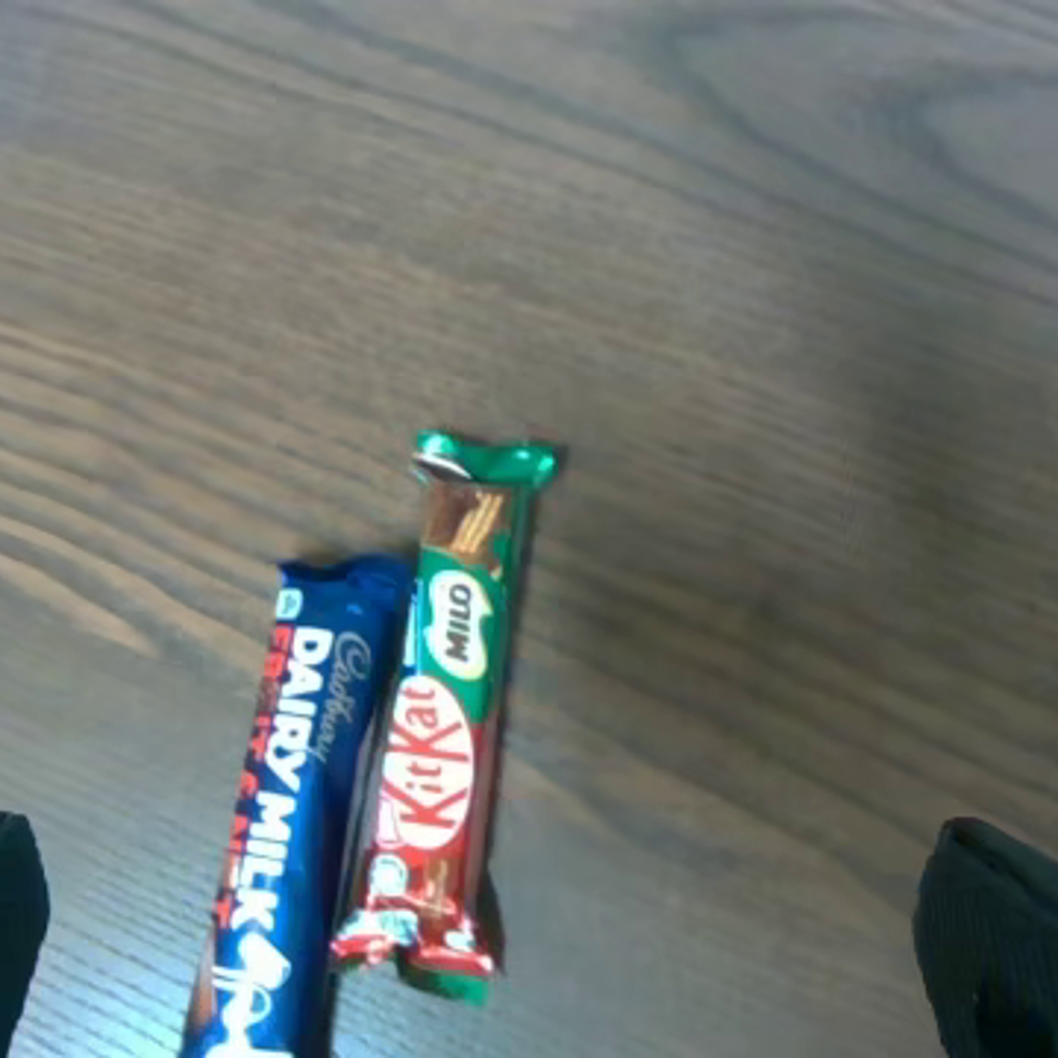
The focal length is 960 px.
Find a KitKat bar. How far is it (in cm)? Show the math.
Pixel: (409, 924)
Opposite edges: (410, 980), (477, 444)
Size in pixels = sqrt((477 - 410)^2 + (980 - 444)^2) = 540 px
True size ≈ 13.8 cm
Distance = focal length * true size / size in pixels = 960 * 13.8 / 540 = 24.5 cm
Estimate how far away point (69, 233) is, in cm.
31.6
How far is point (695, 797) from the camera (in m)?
0.248
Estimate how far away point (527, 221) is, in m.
0.306
